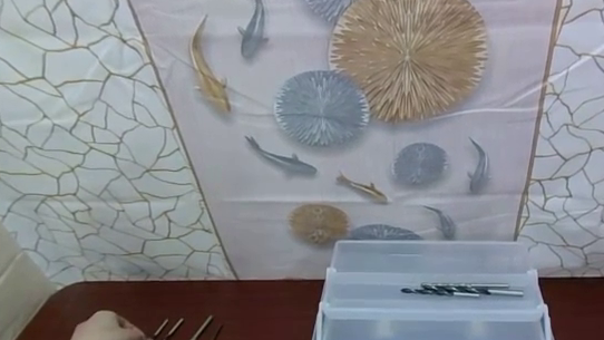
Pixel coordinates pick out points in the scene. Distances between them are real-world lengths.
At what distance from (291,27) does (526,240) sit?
414 millimetres

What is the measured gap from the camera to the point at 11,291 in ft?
2.484

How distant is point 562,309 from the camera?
661 mm

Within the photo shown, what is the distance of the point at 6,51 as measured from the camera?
590 mm

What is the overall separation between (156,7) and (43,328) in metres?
0.510

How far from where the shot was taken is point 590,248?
2.078 feet

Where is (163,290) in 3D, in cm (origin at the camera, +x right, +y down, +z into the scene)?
(-19.8, 19.6, 82.2)

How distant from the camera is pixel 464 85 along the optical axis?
52.8 cm

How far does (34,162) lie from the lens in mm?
682

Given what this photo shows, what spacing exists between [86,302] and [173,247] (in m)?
0.161

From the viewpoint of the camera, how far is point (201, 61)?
1.821 feet

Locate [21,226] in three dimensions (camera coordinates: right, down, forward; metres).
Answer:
(-0.361, 0.083, 0.770)

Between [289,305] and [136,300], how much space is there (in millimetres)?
215

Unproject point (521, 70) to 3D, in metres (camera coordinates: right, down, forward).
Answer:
(0.215, -0.109, 0.506)

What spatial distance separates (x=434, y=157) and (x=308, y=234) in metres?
0.210

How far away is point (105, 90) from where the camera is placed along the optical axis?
604 mm

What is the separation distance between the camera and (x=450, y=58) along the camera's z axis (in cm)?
51.1
